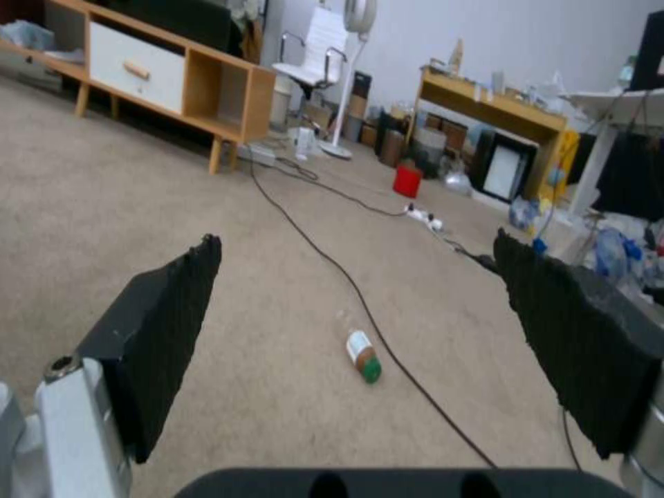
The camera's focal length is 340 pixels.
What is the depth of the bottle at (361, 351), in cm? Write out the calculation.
Physical size ≈ 16.2 cm
Edge pixels: (340, 312), (376, 380)
Size in pixels = √((376 − 340)² + (380 − 312)²) = 77 px
Depth = focal length × physical size ÷ size in pixels = 340 × 16.2 ÷ 77 = 71.5 cm
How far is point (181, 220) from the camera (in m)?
1.02
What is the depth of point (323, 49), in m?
3.16
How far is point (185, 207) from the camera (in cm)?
111.4
